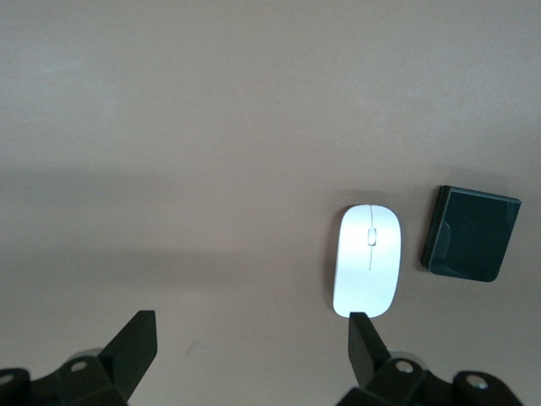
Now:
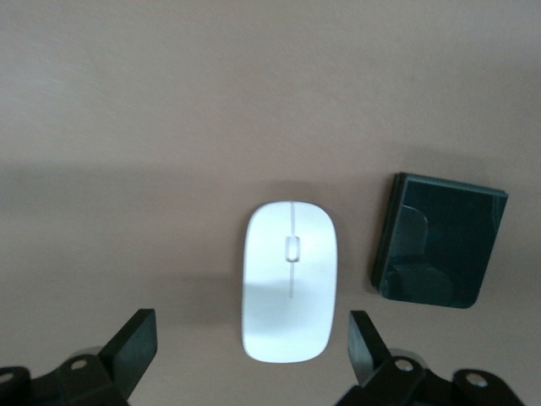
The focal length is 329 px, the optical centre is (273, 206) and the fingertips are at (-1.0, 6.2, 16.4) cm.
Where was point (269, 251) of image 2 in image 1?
[356, 238]
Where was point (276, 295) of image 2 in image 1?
[359, 268]
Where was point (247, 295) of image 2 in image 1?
[338, 269]
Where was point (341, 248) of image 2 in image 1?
[403, 238]
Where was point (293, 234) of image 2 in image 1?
[372, 227]
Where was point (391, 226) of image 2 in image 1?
[438, 223]
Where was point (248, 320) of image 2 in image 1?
[339, 287]
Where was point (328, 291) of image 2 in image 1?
[394, 268]
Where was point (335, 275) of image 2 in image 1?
[399, 257]
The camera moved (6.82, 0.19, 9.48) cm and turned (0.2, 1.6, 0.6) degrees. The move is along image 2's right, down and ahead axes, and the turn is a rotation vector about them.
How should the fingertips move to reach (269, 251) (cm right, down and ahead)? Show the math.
In image 1: (356, 238)
Lens distortion: small
Without the rotation = (356, 238) rotated by (-0.2, -1.6, -0.6) degrees = (347, 238)
Parallax in x = 347 - 269 = 78 px
Pixels from centre = 347 - 273 = 74 px
Depth = (focal length * move right - pixels from centre * move ahead) / parallax = (329 * 6.82 - 74 * 9.48) / 78 = (2243.78 - 701.52) / 78 = 1542.26 / 78 = 19.8 cm
Right of the camera = (x - centre x) * depth / focal length = (269 - 273) * 19.8 / 329 = -0.2 cm
Down from the camera = (y - centre y) * depth / focal length = (251 - 206) * 19.8 / 329 = 2.7 cm
Offset = (right, down, depth) - fingertips = (-0.2, 2.7, 19.8) - (-1.0, 6.2, 16.4) = (0.8, -3.5, 3.4) cm
Between the fingers? no
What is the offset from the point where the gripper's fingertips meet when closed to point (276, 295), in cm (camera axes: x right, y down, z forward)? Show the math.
In image 1: (359, 268)
Lens distortion: small
Without the rotation = (359, 268) rotated by (-0.2, -1.6, -0.6) degrees = (350, 268)
Parallax in x = 350 - 276 = 74 px
Pixels from centre = 350 - 273 = 77 px
Depth = (focal length * move right - pixels from centre * move ahead) / parallax = (329 * 6.82 - 77 * 9.48) / 74 = (2243.78 - 729.96) / 74 = 1513.82 / 74 = 20.5 cm
Right of the camera = (x - centre x) * depth / focal length = (276 - 273) * 20.5 / 329 = 0.2 cm
Down from the camera = (y - centre y) * depth / focal length = (295 - 206) * 20.5 / 329 = 5.5 cm
Offset = (right, down, depth) - fingertips = (0.2, 5.5, 20.5) - (-1.0, 6.2, 16.4) = (1.2, -0.7, 4.1) cm
Between the fingers? no
